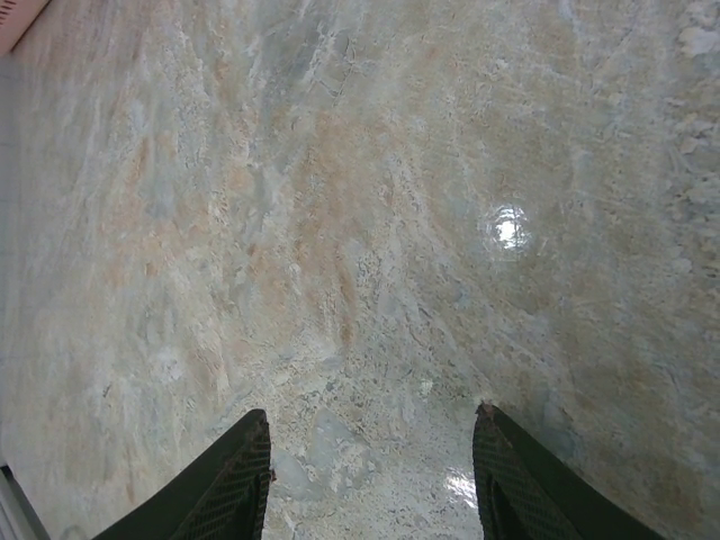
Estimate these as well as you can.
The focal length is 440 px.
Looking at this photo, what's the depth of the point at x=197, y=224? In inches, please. ~7.5 in
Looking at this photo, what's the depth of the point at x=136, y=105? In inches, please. ~9.4 in
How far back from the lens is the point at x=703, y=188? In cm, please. ~7.2 cm
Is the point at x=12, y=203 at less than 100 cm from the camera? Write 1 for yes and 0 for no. 1
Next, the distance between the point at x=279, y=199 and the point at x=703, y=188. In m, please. ~0.116 m
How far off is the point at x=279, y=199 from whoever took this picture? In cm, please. ~15.0 cm
